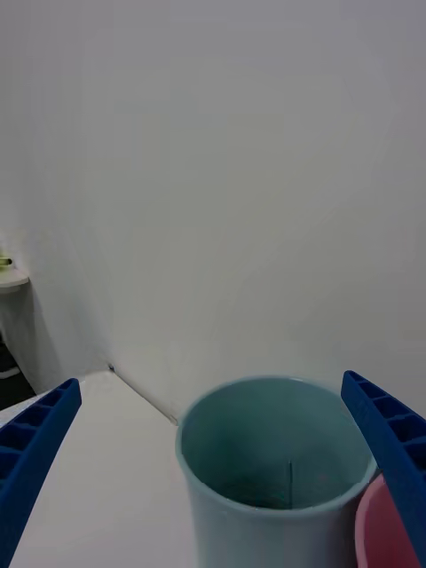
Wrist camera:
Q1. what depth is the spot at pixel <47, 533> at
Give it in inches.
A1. 17.9

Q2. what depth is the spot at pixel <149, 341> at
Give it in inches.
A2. 26.6

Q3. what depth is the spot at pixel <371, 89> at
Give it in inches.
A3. 10.3

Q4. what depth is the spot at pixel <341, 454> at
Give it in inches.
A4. 13.1

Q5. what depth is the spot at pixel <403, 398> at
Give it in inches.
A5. 12.0

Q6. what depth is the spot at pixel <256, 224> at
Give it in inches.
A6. 15.3

